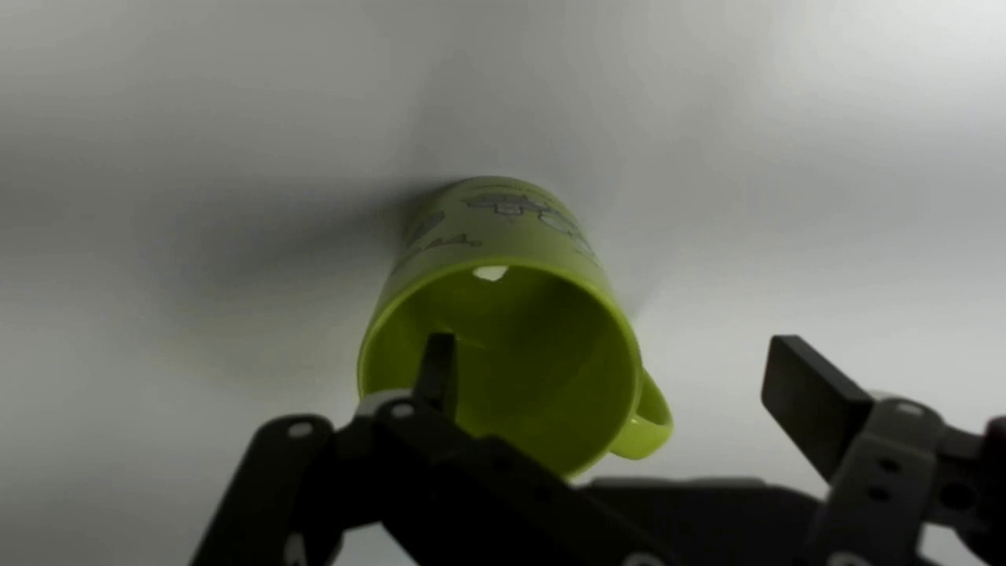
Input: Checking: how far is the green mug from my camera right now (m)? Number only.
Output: 0.24
